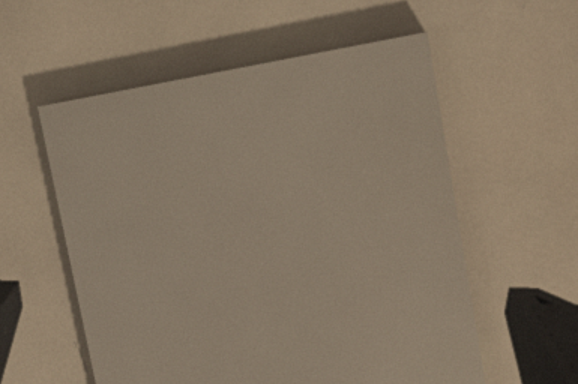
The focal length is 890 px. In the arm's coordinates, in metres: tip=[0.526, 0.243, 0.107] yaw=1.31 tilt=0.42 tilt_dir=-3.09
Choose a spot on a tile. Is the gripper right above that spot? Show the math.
Tile: pixel (272, 246)
Spot straight below the gripper: (298, 242)
Offset right in the picture ≈ -0.006 m
Offset up in the picture ≈ -0.001 m
Picture right, in the arm's axes = (cos(yaw), sin(yaw)) = (cos(1.31), sin(1.31)) = (0.258, 0.966)
Picture up, in the arm's axes = (-sin(yaw), cos(yaw)) = (-0.966, 0.258)
Move = offset right × picture right + offset up × picture up = -0.006 × (0.258, 0.966) + (-0.001) × (-0.966, 0.258) = (-0.001, -0.006) m
Target = tip + move = (0.526, 0.243) + (-0.001, -0.006) = (0.525, 0.237) m
Distance to move = √((-0.001)² + (-0.006)²) = 0.006 m
Lined up (within 0.02 m)? 0.006 < 0.02, so yes
